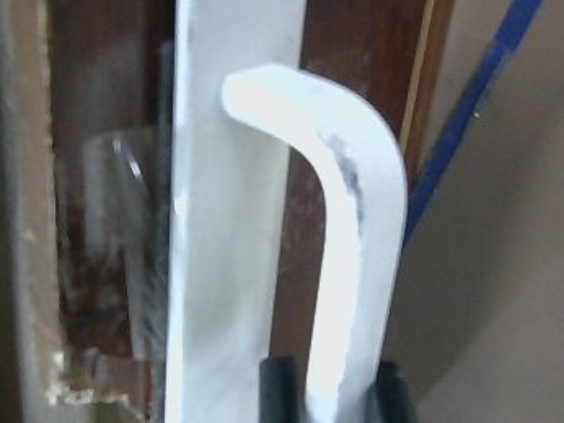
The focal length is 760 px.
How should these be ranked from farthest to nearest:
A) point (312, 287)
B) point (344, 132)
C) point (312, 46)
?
1. point (312, 46)
2. point (312, 287)
3. point (344, 132)

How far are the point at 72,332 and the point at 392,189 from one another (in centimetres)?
6.1

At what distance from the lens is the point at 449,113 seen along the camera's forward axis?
0.287 meters

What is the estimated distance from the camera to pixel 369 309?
132 mm

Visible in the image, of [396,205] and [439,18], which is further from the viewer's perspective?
[439,18]

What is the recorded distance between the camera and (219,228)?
13.8 centimetres

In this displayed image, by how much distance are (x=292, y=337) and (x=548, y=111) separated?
0.137 meters

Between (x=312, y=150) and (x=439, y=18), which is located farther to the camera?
(x=439, y=18)

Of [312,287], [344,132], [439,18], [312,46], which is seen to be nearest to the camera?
[344,132]

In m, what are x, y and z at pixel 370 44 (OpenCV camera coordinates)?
(0.028, -0.053, 0.241)

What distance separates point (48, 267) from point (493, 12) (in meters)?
0.194

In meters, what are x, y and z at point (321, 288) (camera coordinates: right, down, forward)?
(0.007, 0.013, 0.130)

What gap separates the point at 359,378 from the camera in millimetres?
138

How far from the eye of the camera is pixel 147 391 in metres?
0.150

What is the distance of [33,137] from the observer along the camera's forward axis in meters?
0.119

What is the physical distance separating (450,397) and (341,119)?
234 millimetres

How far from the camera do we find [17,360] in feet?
0.838

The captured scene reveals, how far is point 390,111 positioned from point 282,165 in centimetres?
13.3

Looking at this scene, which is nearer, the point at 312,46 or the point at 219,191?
the point at 219,191

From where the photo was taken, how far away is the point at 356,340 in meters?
0.132

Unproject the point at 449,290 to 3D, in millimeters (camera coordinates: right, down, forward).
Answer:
(68, 32, 311)

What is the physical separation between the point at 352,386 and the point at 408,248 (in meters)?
0.186

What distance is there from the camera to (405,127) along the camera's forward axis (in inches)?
11.07
